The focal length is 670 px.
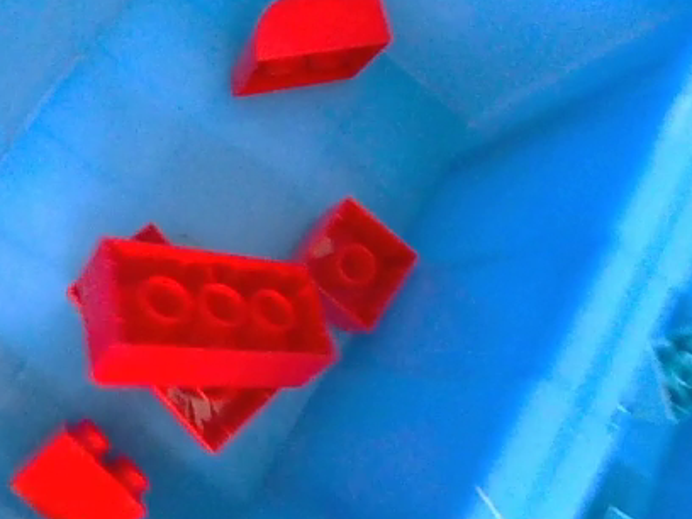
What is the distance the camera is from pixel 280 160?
23.5 centimetres

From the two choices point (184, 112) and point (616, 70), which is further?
point (184, 112)

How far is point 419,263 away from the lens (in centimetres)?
22.4

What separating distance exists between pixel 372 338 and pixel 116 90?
11.6cm

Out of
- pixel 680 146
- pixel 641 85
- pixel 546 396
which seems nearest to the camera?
pixel 546 396

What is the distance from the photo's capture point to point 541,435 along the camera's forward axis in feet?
0.44

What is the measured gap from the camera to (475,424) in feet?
0.47

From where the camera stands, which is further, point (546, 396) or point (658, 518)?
point (658, 518)

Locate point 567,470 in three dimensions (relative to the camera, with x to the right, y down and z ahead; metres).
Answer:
(0.044, 0.043, 0.134)

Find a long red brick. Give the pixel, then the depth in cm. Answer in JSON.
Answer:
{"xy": [204, 311], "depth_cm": 16.8}

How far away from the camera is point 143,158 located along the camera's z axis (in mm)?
216

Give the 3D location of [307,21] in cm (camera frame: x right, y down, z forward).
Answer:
(-1.2, -7.4, 21.4)

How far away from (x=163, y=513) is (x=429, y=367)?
0.330ft

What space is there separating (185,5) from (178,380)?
0.13 m

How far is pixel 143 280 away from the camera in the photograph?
0.17 metres

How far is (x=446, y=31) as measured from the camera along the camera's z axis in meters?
0.23

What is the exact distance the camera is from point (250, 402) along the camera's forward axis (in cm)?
19.6
